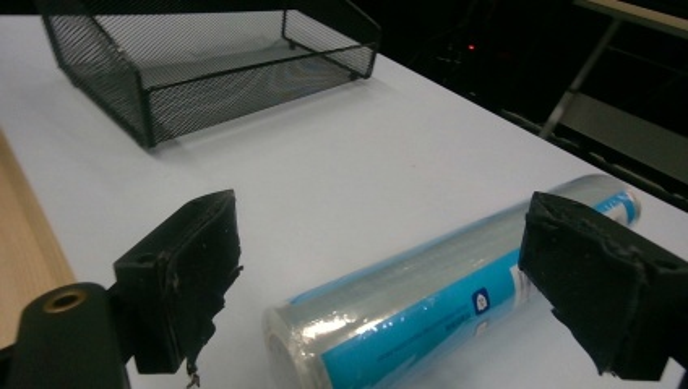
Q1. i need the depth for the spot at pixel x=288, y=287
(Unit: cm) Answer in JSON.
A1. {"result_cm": 22}

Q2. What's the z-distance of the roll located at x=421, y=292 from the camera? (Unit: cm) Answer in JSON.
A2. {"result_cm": 17}

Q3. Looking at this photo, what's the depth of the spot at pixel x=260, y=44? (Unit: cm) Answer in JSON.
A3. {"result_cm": 52}

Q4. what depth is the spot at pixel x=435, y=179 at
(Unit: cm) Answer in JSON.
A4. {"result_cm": 35}

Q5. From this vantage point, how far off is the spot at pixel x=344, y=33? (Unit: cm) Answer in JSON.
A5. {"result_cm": 48}

